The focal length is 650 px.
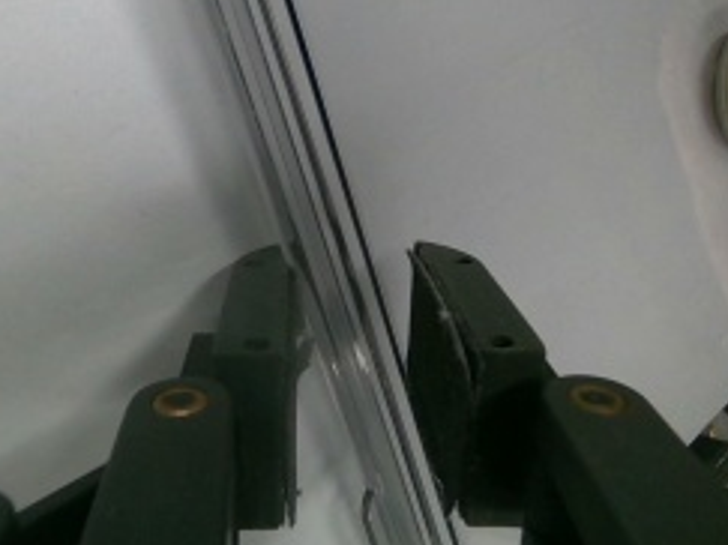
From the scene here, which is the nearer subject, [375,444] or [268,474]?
[268,474]

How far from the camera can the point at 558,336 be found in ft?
0.485

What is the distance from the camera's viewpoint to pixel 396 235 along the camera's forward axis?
119 mm

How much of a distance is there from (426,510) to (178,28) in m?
0.091

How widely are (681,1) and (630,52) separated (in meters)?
0.025

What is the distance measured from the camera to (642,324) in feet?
0.554

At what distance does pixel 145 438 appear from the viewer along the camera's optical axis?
0.061 m

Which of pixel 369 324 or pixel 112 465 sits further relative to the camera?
pixel 369 324

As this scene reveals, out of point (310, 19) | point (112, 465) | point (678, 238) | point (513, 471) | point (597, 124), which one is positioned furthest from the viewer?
point (678, 238)

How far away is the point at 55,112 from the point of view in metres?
0.083

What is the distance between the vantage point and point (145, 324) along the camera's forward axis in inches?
3.65

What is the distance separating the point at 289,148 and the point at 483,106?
46 millimetres

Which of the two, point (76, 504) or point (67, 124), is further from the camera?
point (67, 124)

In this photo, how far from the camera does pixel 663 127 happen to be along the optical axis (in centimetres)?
16.8

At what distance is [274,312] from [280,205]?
0.106ft

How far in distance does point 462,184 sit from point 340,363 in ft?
0.140

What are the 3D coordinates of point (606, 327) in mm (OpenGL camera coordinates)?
(56, -13, -160)

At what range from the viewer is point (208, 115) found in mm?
96

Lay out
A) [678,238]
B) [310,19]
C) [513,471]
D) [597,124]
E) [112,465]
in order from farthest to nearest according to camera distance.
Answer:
[678,238]
[597,124]
[310,19]
[513,471]
[112,465]

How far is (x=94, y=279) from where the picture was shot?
8.8cm

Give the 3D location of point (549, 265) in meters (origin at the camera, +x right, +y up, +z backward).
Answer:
(0.040, 0.002, -0.146)

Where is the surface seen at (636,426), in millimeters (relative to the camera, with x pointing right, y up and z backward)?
(27, -15, -68)

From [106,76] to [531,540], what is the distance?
3.16 inches
